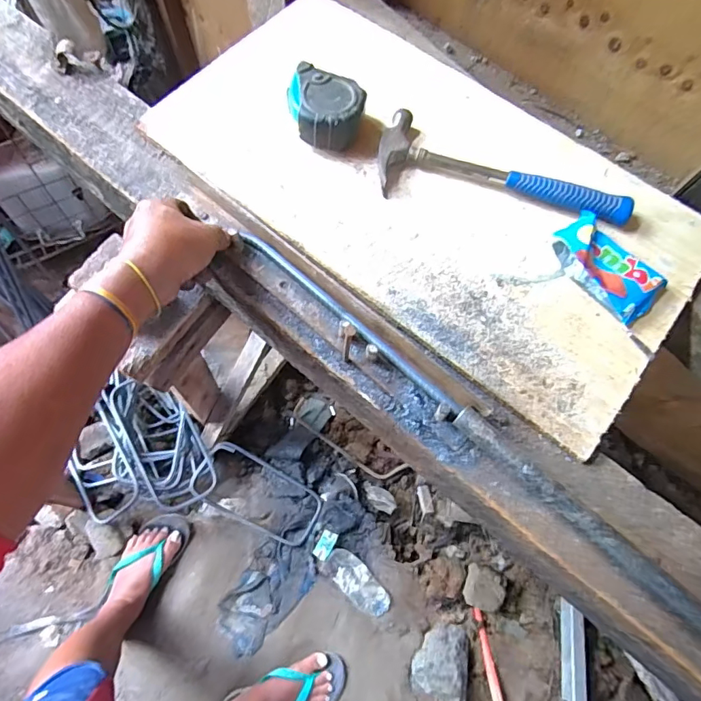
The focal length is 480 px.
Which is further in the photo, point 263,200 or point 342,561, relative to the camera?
point 342,561

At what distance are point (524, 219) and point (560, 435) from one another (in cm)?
22.7

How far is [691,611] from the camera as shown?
1.157 ft

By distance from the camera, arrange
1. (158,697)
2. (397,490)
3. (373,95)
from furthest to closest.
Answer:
(397,490)
(158,697)
(373,95)

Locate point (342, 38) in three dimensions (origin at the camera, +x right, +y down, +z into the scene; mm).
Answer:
(-11, -387, 591)

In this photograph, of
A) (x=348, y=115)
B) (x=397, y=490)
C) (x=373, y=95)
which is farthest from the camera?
(x=397, y=490)

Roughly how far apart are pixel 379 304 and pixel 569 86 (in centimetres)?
49.6

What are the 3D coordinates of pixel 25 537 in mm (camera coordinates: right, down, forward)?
(-723, 416, 1058)

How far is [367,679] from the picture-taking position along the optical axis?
1.036m

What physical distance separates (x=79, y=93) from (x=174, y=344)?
0.313 meters

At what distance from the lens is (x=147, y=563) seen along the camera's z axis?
3.390ft

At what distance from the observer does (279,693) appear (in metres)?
0.985

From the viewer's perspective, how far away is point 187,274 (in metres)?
0.403

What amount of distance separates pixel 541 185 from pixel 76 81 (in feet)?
1.801

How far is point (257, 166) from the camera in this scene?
0.516m

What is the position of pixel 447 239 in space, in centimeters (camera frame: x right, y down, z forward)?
(10.0, -11.4, 48.8)

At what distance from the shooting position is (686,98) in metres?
0.598

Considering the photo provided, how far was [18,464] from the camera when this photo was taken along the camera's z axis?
0.853ft

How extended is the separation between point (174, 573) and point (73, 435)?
36.24 inches

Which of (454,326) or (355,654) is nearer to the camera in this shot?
(454,326)

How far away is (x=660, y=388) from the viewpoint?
1.039 metres

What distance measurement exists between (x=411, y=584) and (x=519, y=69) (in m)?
1.059

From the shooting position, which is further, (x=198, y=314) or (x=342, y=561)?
(x=342, y=561)
